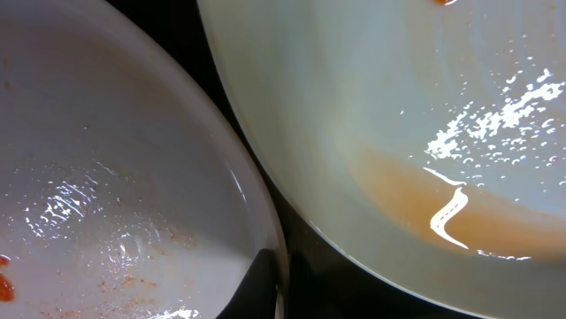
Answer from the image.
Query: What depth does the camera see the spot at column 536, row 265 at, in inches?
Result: About 3.8 inches.
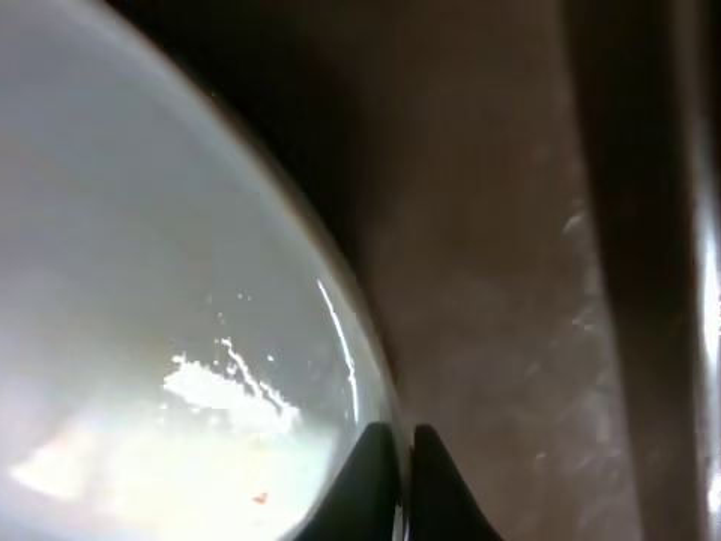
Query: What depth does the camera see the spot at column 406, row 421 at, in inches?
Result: About 4.5 inches.
